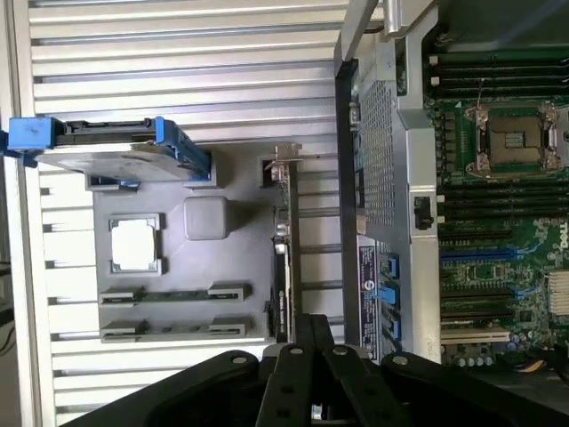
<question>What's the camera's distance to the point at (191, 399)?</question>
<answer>8.4cm</answer>
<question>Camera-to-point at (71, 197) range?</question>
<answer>37.7cm</answer>
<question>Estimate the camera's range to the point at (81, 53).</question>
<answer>37.8cm</answer>
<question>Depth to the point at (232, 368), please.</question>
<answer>9.5cm</answer>
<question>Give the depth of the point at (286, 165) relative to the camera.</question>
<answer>29.3cm</answer>
